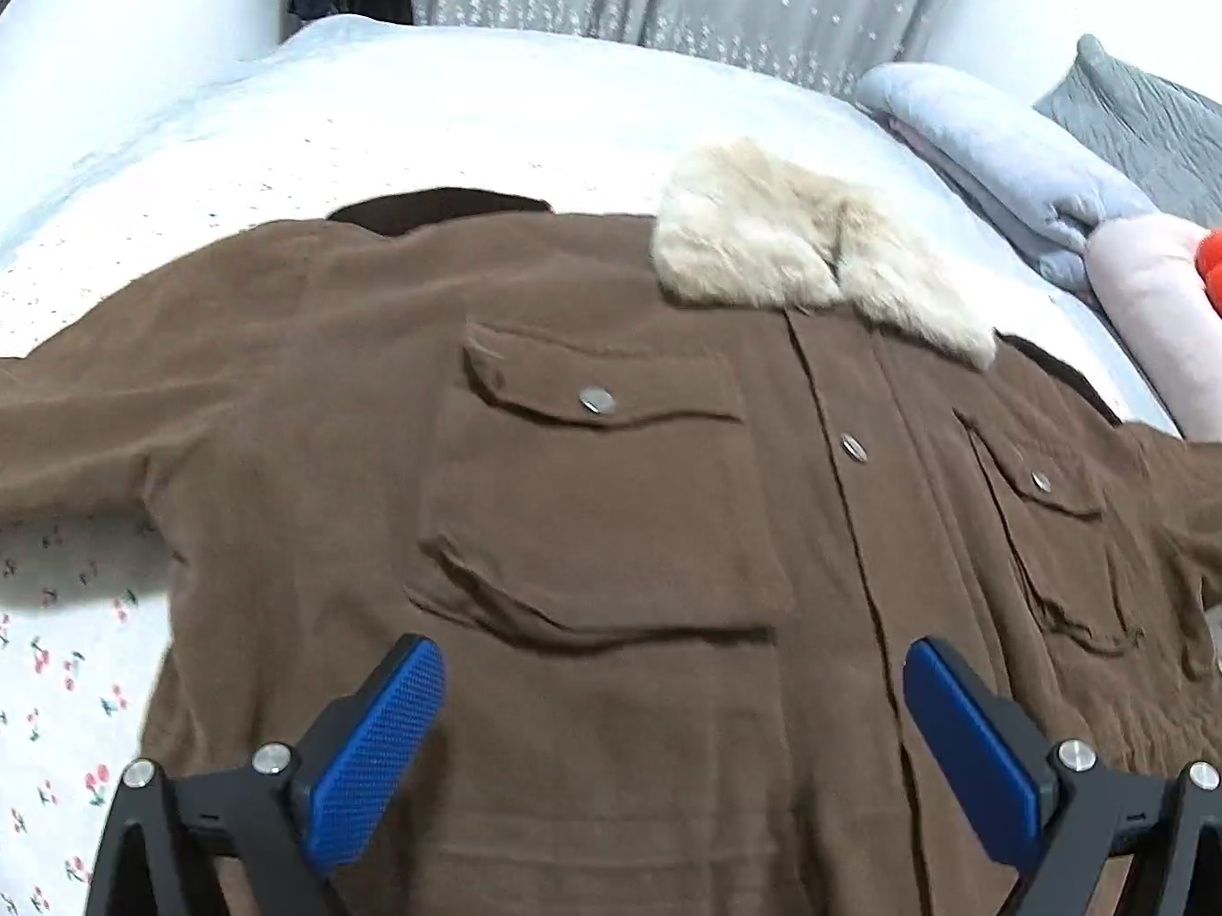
**From this photo, how wide is the square chest pocket @ (593, 496)?
A) 119 mm
B) 70 mm**
A) 119 mm

**how far between the square chest pocket @ (593, 496) and the brown garment @ (676, 838)
A) 186 mm
B) 40 mm
C) 111 mm
D) 66 mm**
C) 111 mm

